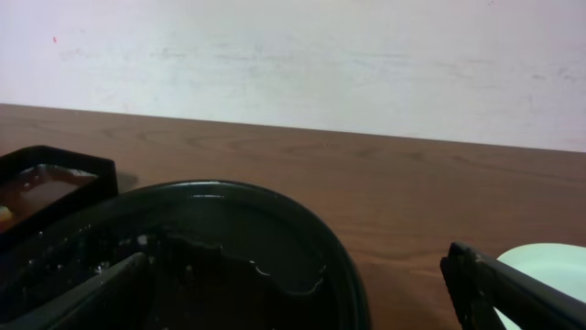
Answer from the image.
Counting only the direction the gripper points, the large round glossy black tray located at (228, 189) is ahead of the jaw tips by 27.2 cm.
Relative to the end effector, the large round glossy black tray located at (228, 189) falls on the left.
